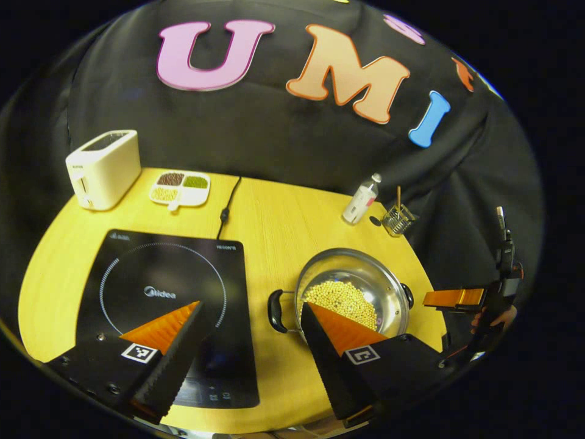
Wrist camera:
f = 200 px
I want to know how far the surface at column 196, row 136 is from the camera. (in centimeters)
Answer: about 45.0 cm
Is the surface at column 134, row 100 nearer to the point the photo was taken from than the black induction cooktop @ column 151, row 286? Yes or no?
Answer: no
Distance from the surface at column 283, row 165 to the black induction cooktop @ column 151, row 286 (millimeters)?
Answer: about 505 mm
